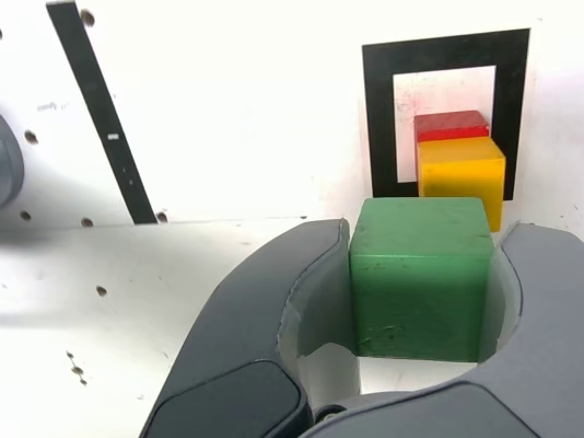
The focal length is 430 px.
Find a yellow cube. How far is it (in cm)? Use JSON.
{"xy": [455, 166], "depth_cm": 20.6}
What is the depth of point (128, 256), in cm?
35.1
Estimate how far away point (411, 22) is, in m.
0.246
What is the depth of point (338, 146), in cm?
28.8
